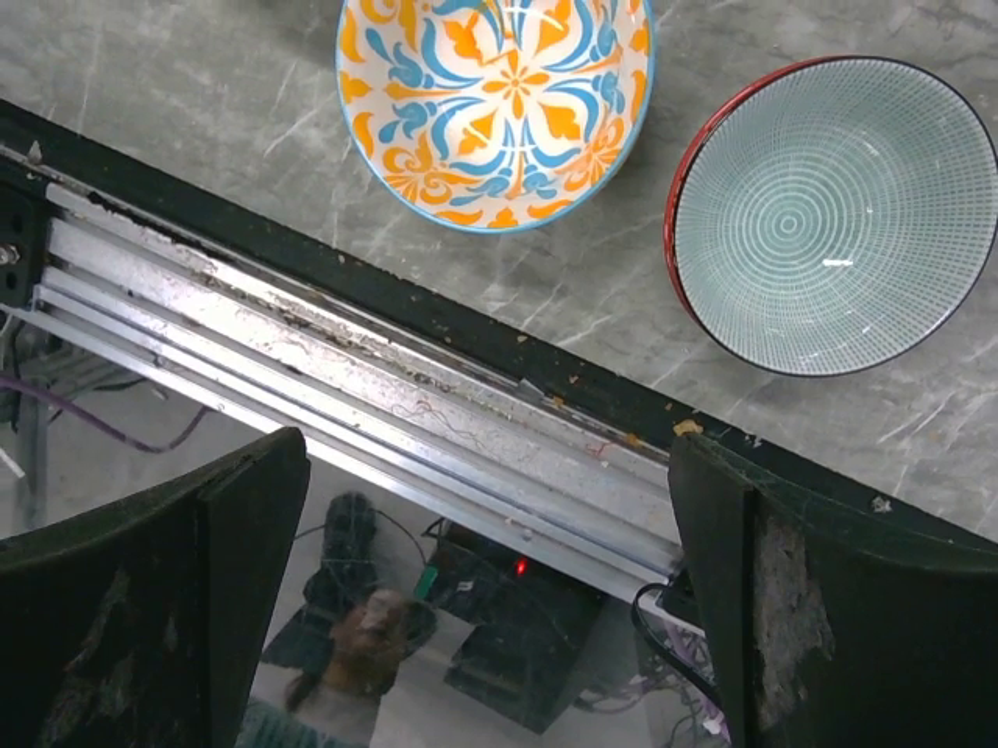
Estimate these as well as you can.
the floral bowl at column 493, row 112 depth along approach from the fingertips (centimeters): 17.8
